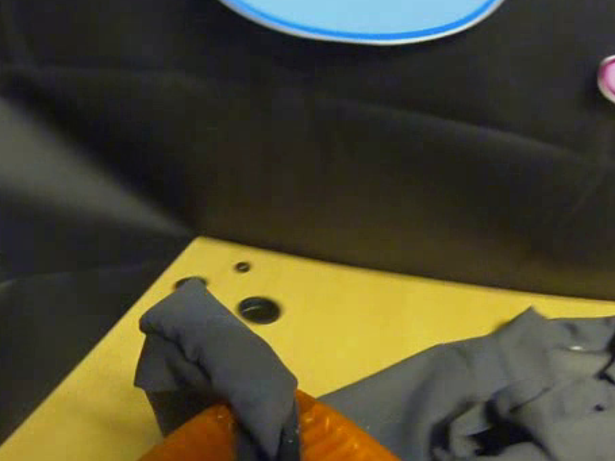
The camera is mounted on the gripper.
Operator: Is the sleeve at (215,356) or is the surface at (302,241) the farther one from the camera?
Robot: the surface at (302,241)
Operator: Of the surface at (375,356) and the surface at (233,207), which sits deeper in the scene?
Robot: the surface at (233,207)
Operator: With the surface at (95,107) as zero, what's the depth of the surface at (265,260) in inches?
Robot: 5.8 inches
Operator: In terms of distance from the camera, does the surface at (18,47) exceed the surface at (6,388)?
Robot: no
Operator: Next, the distance between the surface at (302,241) and the sleeve at (215,356). [inches]
Robot: 16.8 inches
